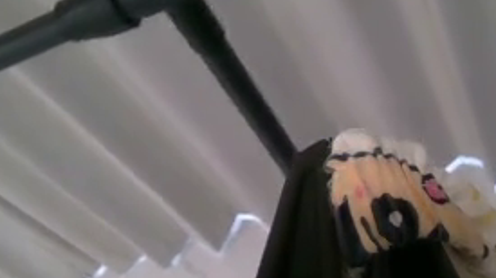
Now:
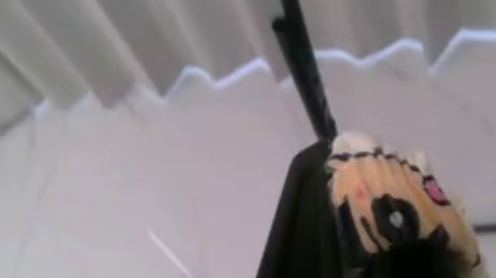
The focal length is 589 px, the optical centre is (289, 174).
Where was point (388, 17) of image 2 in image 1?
[438, 134]
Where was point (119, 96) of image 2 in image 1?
[174, 254]
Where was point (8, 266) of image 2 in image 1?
out of view
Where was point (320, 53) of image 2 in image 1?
hidden
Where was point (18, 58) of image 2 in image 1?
[70, 235]
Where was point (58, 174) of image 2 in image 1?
out of view
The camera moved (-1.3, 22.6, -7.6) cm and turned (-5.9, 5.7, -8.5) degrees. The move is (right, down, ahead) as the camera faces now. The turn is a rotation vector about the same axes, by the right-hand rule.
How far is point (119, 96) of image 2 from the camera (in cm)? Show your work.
Match in image 1: (174, 254)
Lens distortion: small
Corrected for the turn = (174, 254) rotated by (5.9, -5.7, 8.5) degrees = (107, 172)
Parallax in y = 172 - 96 = 76 px
Pixels from centre = 172 - 174 = -2 px
Depth = (focal length * move down - pixels from centre * move ahead) / parallax = (589 * 22.6 - (-2) * (-7.6)) / 76 = (13311.4 - 15.2) / 76 = 13296.2 / 76 = 175.0 cm
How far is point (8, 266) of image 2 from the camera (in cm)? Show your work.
Match in image 1: out of view, so can't triangulate
Estimated depth ≈ 156.0 cm
